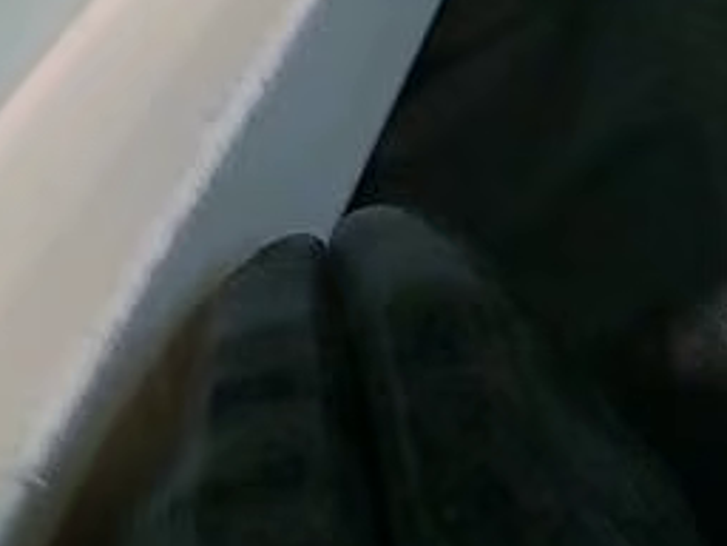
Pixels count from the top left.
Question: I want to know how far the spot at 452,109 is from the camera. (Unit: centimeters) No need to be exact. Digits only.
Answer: 15

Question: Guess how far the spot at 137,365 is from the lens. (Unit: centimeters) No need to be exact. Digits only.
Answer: 8

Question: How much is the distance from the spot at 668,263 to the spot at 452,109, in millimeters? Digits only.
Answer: 37

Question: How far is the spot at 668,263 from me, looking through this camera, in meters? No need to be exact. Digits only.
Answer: 0.12

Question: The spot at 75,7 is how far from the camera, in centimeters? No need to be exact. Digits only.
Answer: 15

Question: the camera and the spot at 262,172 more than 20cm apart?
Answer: no

